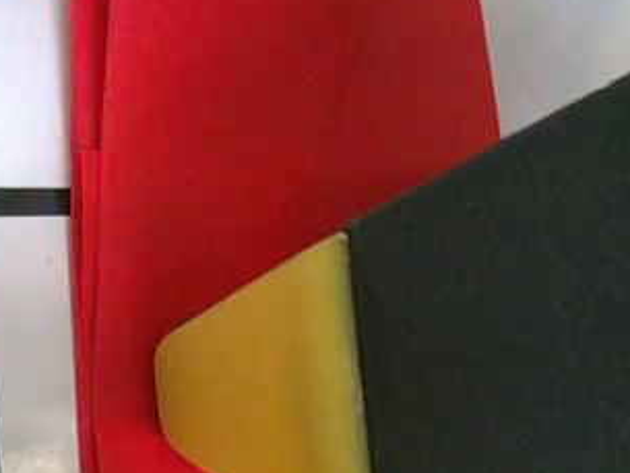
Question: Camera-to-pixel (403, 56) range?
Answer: 0.164 m.

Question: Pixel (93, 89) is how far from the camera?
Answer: Roughly 0.119 m.

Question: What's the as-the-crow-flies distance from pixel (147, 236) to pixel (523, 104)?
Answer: Estimated: 0.101 m.

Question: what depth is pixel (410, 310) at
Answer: It's about 0.083 m away.

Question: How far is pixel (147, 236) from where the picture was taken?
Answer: Its depth is about 0.119 m.

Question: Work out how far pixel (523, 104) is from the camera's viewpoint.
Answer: About 0.186 m from the camera.

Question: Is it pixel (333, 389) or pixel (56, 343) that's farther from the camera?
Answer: Pixel (56, 343) is the more distant one.

